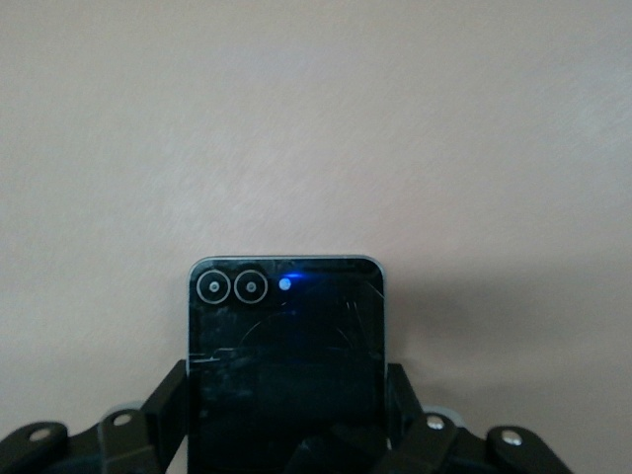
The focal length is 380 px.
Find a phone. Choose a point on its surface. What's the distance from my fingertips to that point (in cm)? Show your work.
Where the fingertips would meet: pixel (293, 377), depth ≈ 16.4 cm
Phone: pixel (286, 360), depth ≈ 14.2 cm
Forward = object depth - fingertip depth = 14.2 - 16.4 = -2.2 cm
Right of the fingertips ≈ -0.1 cm
Down from the fingertips ≈ -1.4 cm
Distance = √(forward² + right² + down²) = √((-2.2)² + (-0.1)² + (-1.4)²) = 2.6 cm
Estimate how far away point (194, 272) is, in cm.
14.2
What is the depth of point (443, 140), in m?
0.16
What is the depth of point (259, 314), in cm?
14.2
